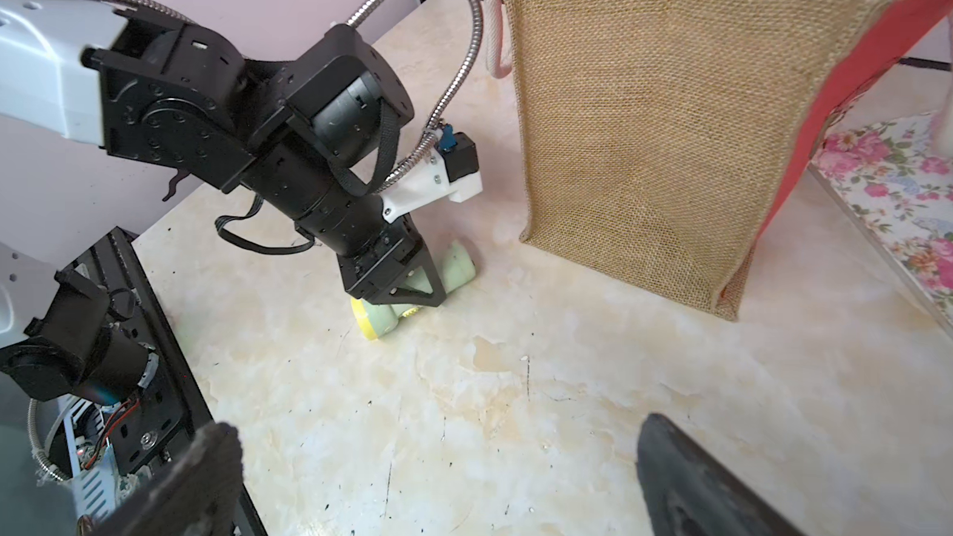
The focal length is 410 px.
The side of the gripper that the burlap tote bag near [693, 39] is on is the right.
For the fingertips to be even with the burlap tote bag, the arm must advance one hundred seventy-seven millimetres.
The gripper, to aim squarely at the burlap tote bag, must move in the image up.
